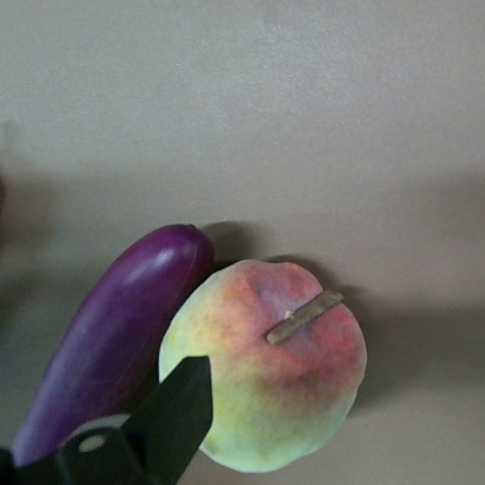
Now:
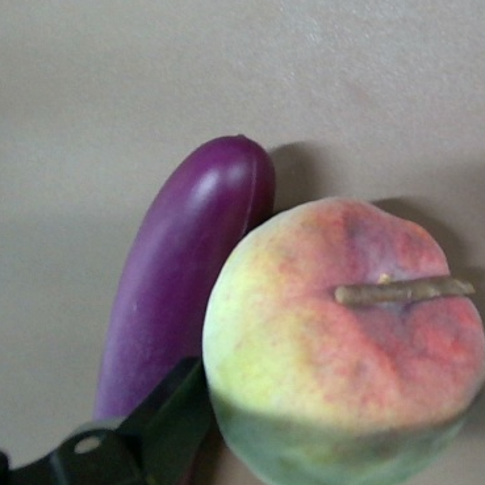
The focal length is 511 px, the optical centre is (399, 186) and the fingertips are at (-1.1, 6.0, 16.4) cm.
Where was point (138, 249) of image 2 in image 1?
[86, 312]
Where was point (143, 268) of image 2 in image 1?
[92, 325]
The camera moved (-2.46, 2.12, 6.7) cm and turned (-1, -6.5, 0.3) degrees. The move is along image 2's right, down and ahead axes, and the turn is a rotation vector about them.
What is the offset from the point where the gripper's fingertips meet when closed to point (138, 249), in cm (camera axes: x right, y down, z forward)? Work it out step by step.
In image 1: (86, 312)
Lens distortion: too large to triangulate
Depth by eye ≈ 16.6 cm
Right of the camera = (x - centre x) × depth / focal length = (138 - 399) × 16.6 / 511 = -8.5 cm
Down from the camera = (y - centre y) × depth / focal length = (249 - 186) × 16.6 / 511 = 2.0 cm
From the fingertips = (right, down, depth) - fingertips = (-8.5, 2.0, 16.6) - (-1.1, 6.0, 16.4) = (-7.4, -4.0, 0.2) cm
Is that point where the fingertips would close? no
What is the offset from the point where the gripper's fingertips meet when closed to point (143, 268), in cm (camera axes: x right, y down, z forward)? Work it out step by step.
In image 1: (92, 325)
Lens distortion: too large to triangulate
Depth by eye ≈ 16.3 cm
Right of the camera = (x - centre x) × depth / focal length = (143 - 399) × 16.3 / 511 = -8.2 cm
Down from the camera = (y - centre y) × depth / focal length = (268 - 186) × 16.3 / 511 = 2.6 cm
From the fingertips = (right, down, depth) - fingertips = (-8.2, 2.6, 16.3) - (-1.1, 6.0, 16.4) = (-7.1, -3.4, -0.1) cm
Is that point where the fingertips would close? no
